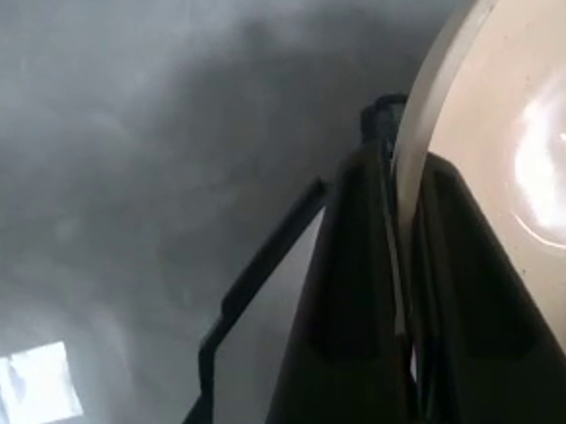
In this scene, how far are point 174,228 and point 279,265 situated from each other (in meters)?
0.256

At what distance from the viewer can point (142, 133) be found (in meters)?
0.644

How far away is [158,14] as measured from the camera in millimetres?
619

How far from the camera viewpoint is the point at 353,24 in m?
0.624

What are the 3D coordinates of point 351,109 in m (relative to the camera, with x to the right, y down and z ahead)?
(0.070, -0.104, 0.643)

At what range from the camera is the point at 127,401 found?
71.2cm

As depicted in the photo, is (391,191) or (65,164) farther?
(65,164)

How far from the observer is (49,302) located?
2.249ft

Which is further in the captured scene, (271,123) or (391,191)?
(271,123)

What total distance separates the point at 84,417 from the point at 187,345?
0.461 ft

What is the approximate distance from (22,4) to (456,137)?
1.914 ft

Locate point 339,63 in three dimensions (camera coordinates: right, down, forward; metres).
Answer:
(0.057, -0.149, 0.632)

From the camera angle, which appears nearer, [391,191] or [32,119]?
[391,191]

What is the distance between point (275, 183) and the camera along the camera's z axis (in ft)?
2.157

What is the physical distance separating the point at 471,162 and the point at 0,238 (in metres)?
0.620

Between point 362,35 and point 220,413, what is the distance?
380 millimetres

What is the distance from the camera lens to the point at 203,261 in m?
0.676

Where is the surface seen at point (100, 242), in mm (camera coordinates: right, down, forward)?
(-185, 31, 670)

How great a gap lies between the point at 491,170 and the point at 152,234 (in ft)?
1.822

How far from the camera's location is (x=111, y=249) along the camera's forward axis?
0.672 m

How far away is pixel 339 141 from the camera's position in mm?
650
